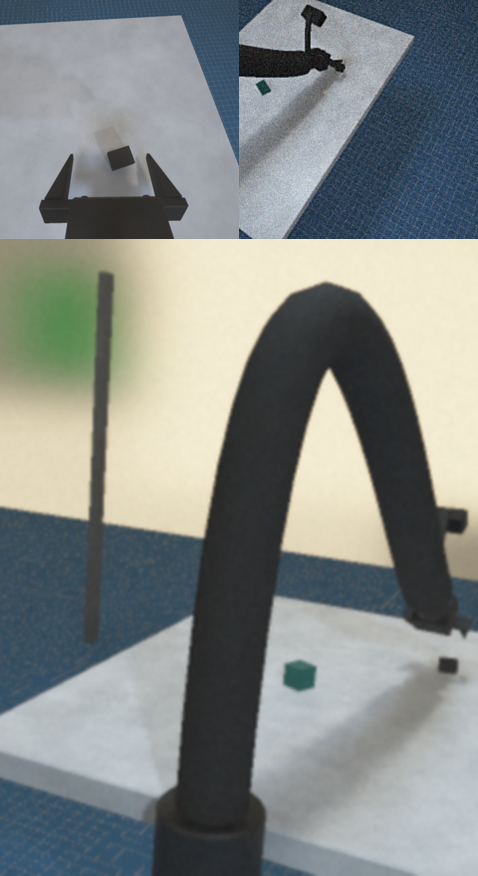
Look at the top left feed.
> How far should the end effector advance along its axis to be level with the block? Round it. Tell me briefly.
Approximately 1 inch.
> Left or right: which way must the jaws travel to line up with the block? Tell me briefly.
Hmm, right.
